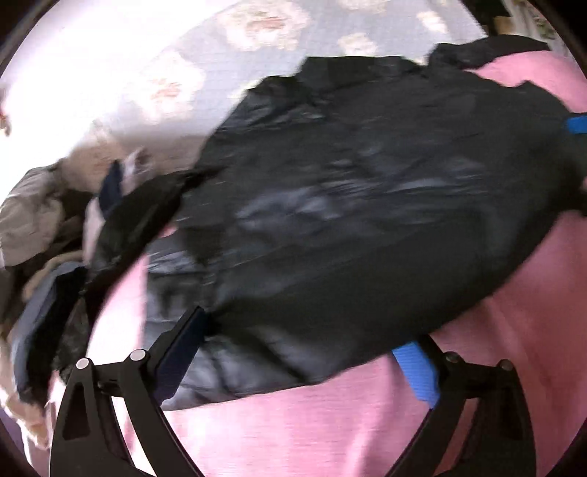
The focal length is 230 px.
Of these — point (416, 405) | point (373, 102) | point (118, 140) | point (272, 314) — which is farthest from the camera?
point (118, 140)

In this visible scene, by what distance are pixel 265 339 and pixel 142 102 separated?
26.25 inches

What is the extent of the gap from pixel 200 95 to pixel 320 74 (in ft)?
0.98

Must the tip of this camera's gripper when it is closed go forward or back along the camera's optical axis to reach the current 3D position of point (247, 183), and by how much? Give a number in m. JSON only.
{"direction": "forward", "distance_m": 0.103}

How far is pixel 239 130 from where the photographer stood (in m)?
0.40

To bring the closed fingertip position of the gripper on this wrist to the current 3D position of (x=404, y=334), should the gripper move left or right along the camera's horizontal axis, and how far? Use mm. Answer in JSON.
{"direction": "right", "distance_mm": 49}

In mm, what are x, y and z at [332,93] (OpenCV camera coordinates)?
(75, -277, 343)

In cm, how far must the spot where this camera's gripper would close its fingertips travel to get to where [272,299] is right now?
1.5

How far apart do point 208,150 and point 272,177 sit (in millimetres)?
264

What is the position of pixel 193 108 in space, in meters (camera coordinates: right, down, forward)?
(-0.245, -0.342, 0.453)

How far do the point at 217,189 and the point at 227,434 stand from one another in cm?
25.0

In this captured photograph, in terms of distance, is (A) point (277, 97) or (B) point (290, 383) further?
(A) point (277, 97)

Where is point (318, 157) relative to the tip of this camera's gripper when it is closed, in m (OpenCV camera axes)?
(0.026, -0.120, 0.077)

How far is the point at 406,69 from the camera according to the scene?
0.32m

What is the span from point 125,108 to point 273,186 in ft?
1.97

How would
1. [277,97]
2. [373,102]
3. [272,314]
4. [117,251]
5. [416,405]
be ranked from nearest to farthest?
[416,405] → [272,314] → [373,102] → [117,251] → [277,97]

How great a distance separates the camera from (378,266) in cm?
11.0

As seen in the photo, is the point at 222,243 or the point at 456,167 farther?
the point at 222,243

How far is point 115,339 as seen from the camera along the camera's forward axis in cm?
17.5

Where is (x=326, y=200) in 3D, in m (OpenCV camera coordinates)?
(0.025, -0.032, 0.160)

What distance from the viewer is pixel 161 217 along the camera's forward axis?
0.32 m

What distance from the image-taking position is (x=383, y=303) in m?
0.10

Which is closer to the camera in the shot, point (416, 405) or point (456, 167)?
point (416, 405)

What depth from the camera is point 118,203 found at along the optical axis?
0.34m

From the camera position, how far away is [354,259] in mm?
119

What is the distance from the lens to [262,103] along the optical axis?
378 millimetres

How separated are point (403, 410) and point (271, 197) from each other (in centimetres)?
17.7
